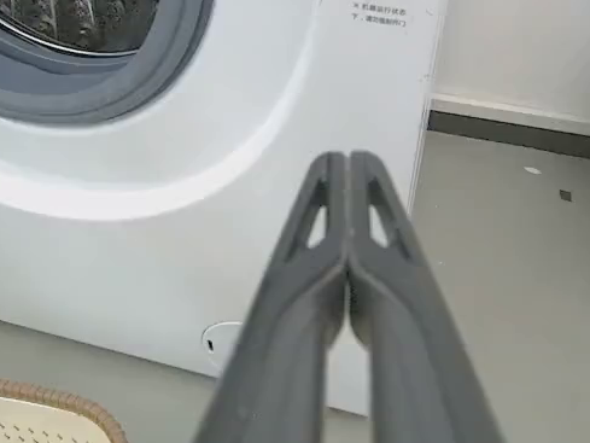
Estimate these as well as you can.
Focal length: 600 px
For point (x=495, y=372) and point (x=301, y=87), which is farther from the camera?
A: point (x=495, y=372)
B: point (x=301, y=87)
A: point (x=495, y=372)
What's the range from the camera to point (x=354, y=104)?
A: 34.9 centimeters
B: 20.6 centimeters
A: 34.9 centimeters
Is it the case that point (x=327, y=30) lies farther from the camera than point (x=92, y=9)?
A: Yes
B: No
B: No
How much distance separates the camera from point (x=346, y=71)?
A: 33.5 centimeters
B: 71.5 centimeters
A: 33.5 centimeters
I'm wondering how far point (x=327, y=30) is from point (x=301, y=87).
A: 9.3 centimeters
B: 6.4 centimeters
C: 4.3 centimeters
C: 4.3 centimeters
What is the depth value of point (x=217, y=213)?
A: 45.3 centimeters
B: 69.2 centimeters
A: 45.3 centimeters
